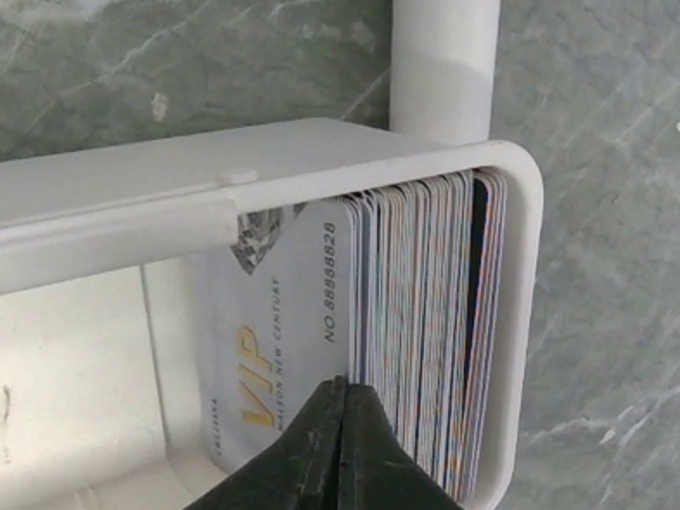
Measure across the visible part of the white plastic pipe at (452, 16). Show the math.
Actual span ≈ 2.5 cm
Edges: (392, 14), (498, 18)
Span in pixels = sqrt((498 - 392)^2 + (18 - 14)^2) = 106 px
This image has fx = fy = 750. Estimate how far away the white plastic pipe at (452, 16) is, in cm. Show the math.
Distance from the camera = focal length * actual span / span in pixels = 750 * 2.5 / 106 = 17.7 cm
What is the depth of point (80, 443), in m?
0.183
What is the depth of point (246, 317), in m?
0.169
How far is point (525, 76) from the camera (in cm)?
22.2
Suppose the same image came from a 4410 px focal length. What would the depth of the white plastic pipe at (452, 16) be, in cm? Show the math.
Distance from the camera = focal length * actual span / span in pixels = 4410 * 2.5 / 106 = 104.0 cm
